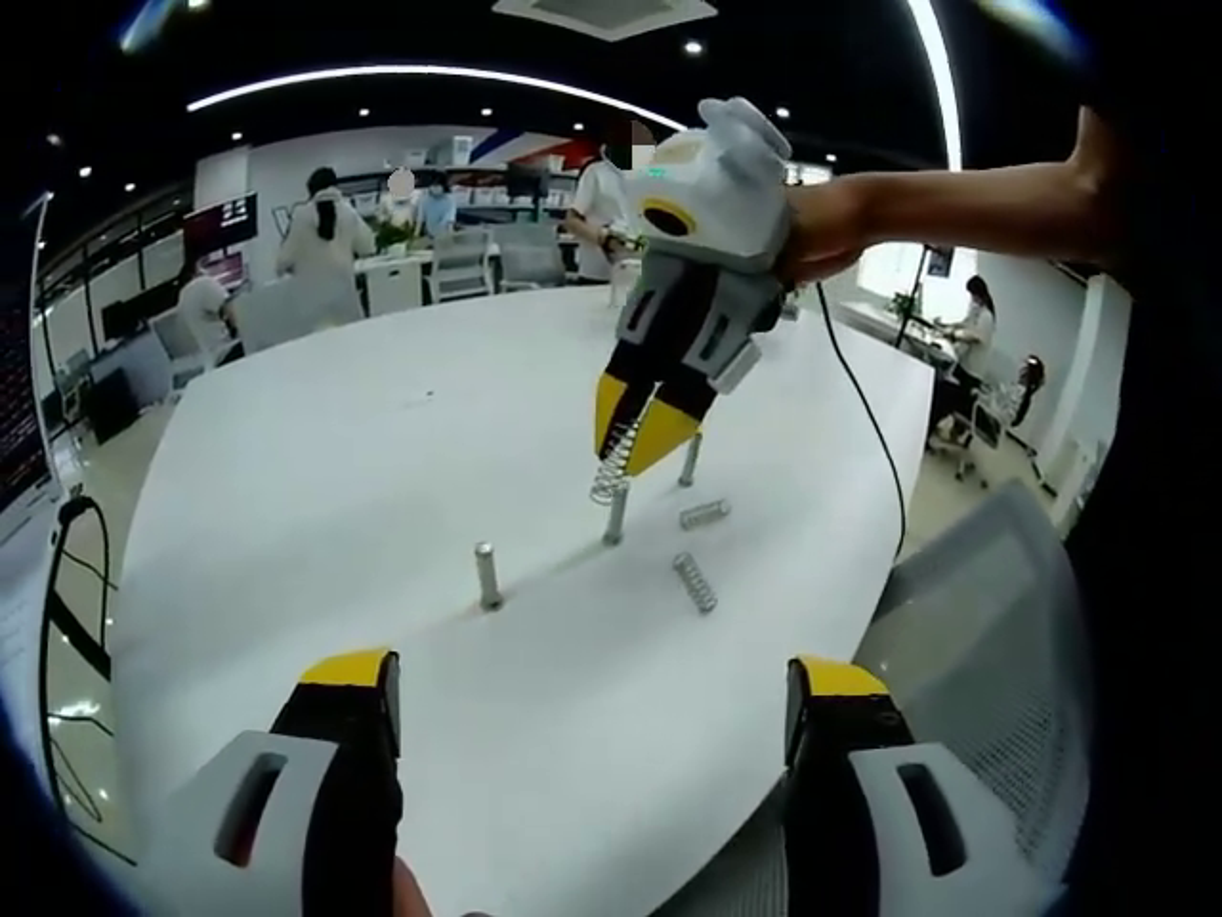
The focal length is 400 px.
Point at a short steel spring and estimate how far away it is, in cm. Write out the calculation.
Pixel: (613, 472)
Edges: (603, 505), (630, 424)
Size in the image = √((630 − 603)² + (505 − 424)²) = 85 px
Physical size ≈ 5.1 cm
Depth = focal length × physical size ÷ size in the image = 400 × 5.1 ÷ 85 = 24.0 cm
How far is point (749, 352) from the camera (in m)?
0.186
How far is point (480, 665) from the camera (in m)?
0.231
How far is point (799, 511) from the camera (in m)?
0.394
